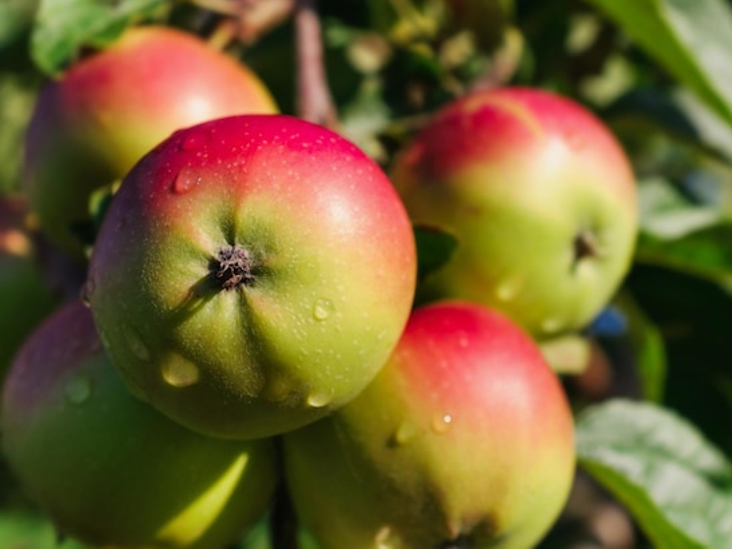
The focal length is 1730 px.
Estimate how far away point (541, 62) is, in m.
0.605
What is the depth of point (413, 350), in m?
0.422
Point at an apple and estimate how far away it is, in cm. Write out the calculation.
Position in the image: (251, 275)
Edges: (126, 380), (382, 171)
Span in pixels = sqrt((382 - 126)^2 + (380 - 171)^2) = 330 px
Actual span: about 7.2 cm
Distance from the camera = focal length * actual span / span in pixels = 1730 * 7.2 / 330 = 37.7 cm
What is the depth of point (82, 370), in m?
0.425
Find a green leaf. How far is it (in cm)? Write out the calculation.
Position in the image: (433, 249)
Edges: (421, 279), (437, 229)
Span in pixels = sqrt((437 - 421)^2 + (279 - 229)^2) = 52 px
Actual span: about 1.3 cm
Distance from the camera = focal length * actual span / span in pixels = 1730 * 1.3 / 52 = 43.2 cm
